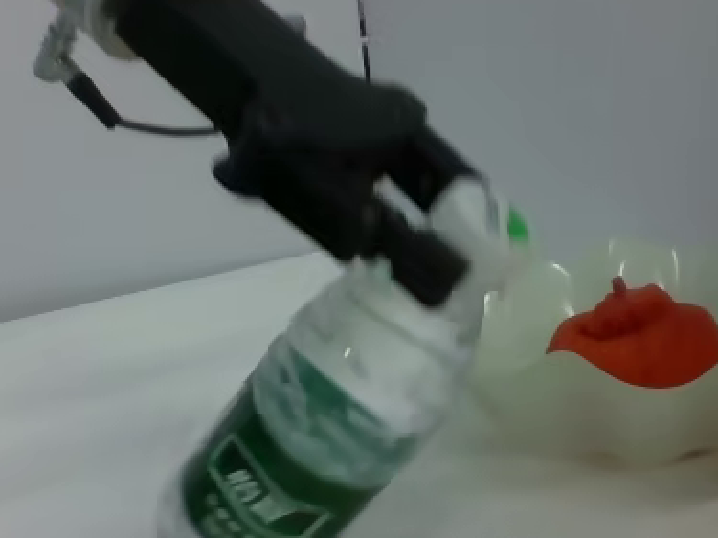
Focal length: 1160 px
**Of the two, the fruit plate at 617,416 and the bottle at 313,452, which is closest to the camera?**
the bottle

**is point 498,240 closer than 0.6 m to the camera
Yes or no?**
yes

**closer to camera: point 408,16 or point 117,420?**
point 117,420

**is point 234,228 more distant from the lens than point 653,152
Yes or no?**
yes

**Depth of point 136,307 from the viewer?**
0.849 m

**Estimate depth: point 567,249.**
0.785 m

